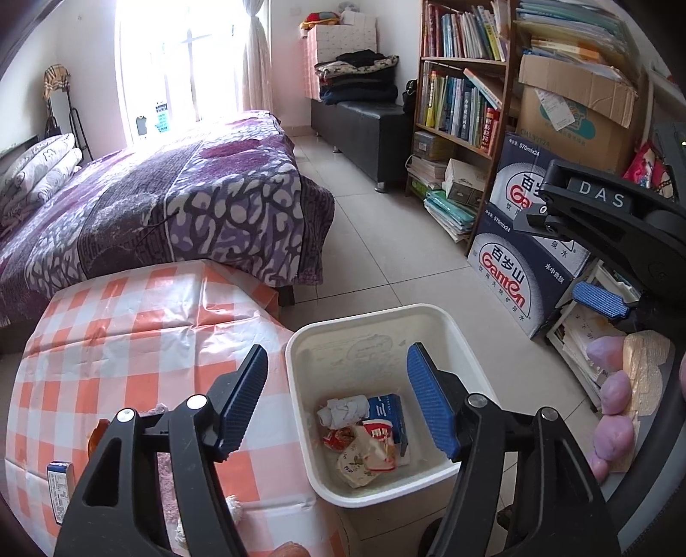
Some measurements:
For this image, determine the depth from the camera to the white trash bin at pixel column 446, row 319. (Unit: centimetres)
33.4
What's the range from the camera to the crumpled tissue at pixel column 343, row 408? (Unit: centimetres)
41.6
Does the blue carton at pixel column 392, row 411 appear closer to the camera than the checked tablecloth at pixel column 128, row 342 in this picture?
no
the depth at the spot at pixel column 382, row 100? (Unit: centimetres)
135.5
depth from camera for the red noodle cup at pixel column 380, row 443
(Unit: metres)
0.375
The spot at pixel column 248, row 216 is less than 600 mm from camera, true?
yes
